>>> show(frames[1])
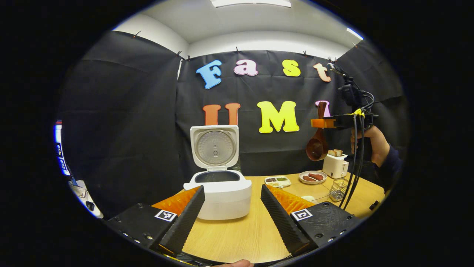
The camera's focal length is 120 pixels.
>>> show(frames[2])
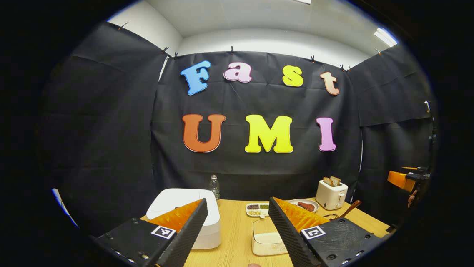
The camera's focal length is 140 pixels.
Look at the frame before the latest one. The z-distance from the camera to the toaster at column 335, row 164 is 48.8 centimetres.
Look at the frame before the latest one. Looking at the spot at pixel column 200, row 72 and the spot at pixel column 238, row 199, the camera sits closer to the spot at pixel column 238, row 199.
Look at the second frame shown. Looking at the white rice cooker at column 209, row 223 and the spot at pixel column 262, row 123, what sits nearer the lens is the white rice cooker at column 209, row 223.
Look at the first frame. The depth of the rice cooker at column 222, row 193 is 28.7 centimetres.
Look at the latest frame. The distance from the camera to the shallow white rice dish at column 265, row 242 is 30.2 centimetres.
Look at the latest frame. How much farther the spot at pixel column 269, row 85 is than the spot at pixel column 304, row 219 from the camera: 85.1 centimetres.
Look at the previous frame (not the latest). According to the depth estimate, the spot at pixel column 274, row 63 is 86.2 centimetres from the camera.
